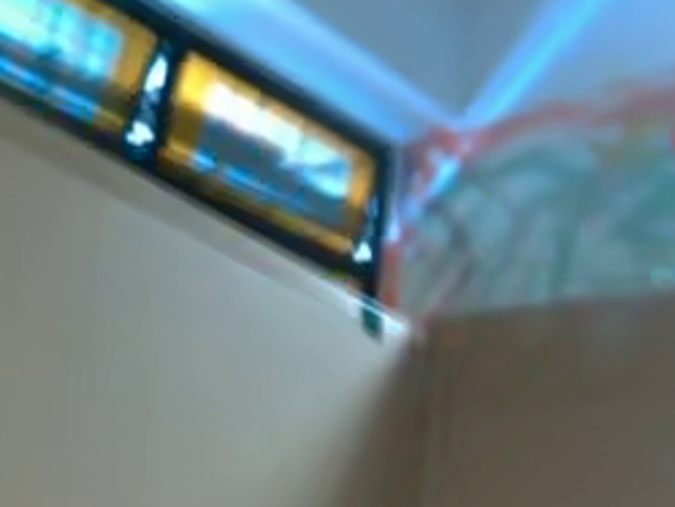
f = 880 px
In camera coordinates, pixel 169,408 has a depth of 86 centimetres.
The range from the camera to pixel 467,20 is 185 centimetres.
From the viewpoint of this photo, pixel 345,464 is 104 centimetres away.
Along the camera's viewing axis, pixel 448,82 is 179 centimetres out.
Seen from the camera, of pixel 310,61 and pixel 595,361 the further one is pixel 310,61.
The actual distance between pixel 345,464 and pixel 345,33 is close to 83 centimetres.
